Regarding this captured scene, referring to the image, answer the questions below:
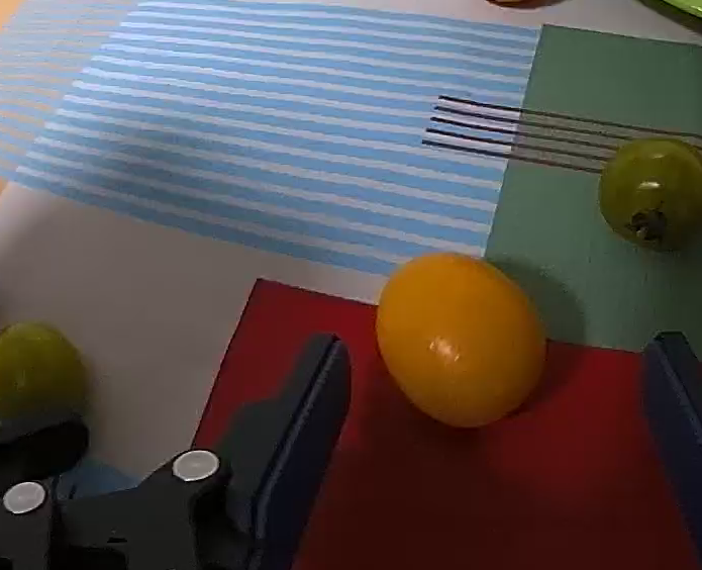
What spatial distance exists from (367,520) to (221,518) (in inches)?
2.23

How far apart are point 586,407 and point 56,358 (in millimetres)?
126

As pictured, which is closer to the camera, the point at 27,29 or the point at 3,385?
the point at 3,385

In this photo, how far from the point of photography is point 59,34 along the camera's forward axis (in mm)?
240

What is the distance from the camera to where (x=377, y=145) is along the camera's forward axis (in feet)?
0.578

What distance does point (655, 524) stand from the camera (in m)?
0.115

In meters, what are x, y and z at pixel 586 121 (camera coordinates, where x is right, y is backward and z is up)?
(0.067, -0.166, 0.047)

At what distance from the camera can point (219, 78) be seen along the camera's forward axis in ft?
0.666

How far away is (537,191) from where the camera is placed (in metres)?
0.159

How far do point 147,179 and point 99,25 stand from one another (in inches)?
3.90

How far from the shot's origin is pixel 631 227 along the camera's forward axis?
0.438 ft

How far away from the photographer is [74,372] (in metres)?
0.147

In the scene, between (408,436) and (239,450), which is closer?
(239,450)

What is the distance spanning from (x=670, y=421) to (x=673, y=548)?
4.2 cm

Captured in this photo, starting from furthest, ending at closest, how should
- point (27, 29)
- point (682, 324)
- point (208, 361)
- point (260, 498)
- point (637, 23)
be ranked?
point (27, 29)
point (637, 23)
point (208, 361)
point (682, 324)
point (260, 498)

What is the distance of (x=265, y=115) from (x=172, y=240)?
0.162 ft

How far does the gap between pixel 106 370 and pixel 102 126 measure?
91mm

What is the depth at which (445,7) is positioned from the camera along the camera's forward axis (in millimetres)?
200

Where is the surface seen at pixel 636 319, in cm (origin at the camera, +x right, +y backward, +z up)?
(6.7, -13.7, -1.0)

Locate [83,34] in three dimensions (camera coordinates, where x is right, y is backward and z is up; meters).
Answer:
(-0.120, -0.235, 0.099)

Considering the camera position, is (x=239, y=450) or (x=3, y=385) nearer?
(x=239, y=450)

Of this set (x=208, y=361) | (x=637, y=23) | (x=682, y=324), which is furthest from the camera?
(x=637, y=23)

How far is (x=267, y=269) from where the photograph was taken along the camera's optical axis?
164 mm
